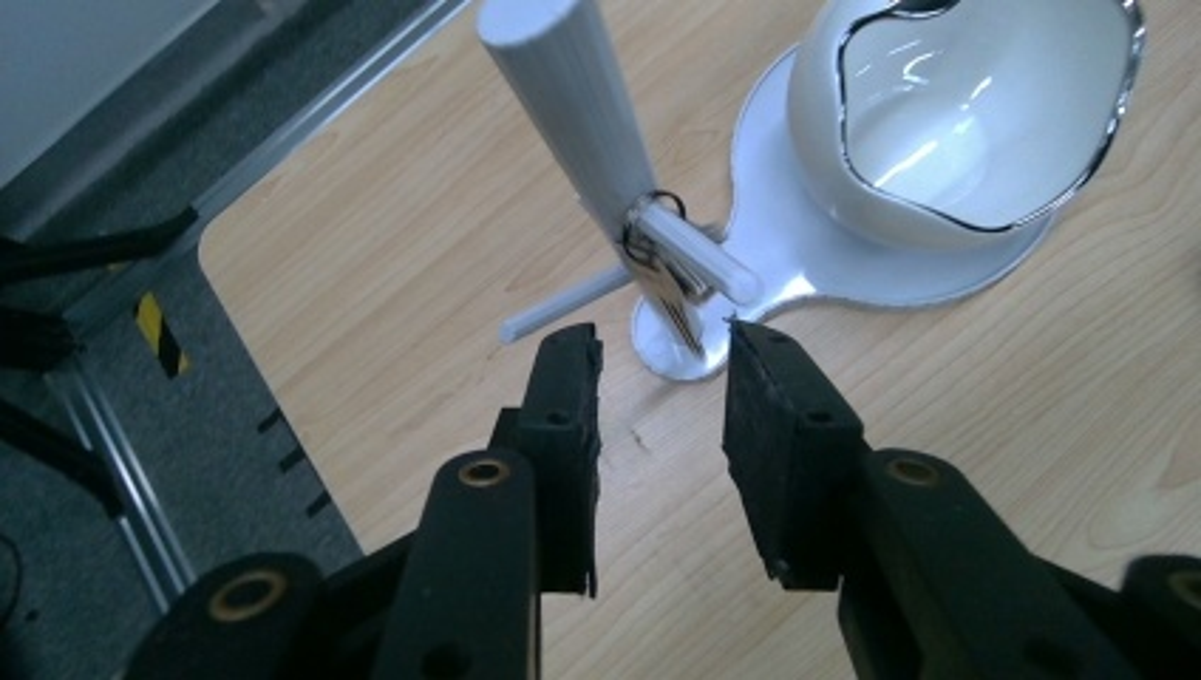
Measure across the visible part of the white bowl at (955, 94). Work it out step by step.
Physical size ≈ 13.0 cm
Opposite edges: (791, 124), (1117, 124)
Apparent size = 1117 − 791 = 326 px
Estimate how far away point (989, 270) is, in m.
0.304
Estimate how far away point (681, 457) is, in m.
0.329
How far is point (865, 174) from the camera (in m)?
0.324
